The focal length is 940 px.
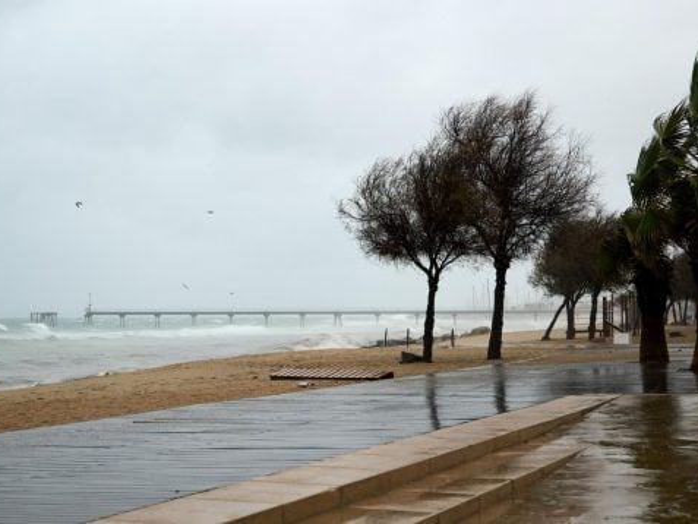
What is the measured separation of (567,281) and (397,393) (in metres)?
36.2

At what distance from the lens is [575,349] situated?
110ft

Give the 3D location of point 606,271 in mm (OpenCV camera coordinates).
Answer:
(5413, 200, 19811)

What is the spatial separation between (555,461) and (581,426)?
2521 millimetres

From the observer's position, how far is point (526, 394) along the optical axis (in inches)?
555

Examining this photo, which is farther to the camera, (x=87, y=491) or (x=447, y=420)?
(x=447, y=420)

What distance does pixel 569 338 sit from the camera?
49.3 m

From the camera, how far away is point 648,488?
695 cm

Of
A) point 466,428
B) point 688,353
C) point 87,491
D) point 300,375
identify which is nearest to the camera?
point 87,491

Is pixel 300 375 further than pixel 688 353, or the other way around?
pixel 688 353

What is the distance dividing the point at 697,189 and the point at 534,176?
45.1 feet

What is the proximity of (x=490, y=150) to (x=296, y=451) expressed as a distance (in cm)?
2271

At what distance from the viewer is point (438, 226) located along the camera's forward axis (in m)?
29.0

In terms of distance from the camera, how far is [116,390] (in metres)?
22.1

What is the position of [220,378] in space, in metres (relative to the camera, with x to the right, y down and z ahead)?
(-3.38, 3.05, 24.76)

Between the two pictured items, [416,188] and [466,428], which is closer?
[466,428]

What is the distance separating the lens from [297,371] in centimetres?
2221

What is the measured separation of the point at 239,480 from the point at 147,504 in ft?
3.18

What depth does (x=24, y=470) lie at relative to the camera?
762 cm

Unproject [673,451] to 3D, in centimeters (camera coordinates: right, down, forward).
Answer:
(293, 171, 850)

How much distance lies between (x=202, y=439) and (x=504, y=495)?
364cm

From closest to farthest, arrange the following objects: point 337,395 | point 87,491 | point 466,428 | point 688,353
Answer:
1. point 87,491
2. point 466,428
3. point 337,395
4. point 688,353

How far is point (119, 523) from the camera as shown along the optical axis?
17.5ft
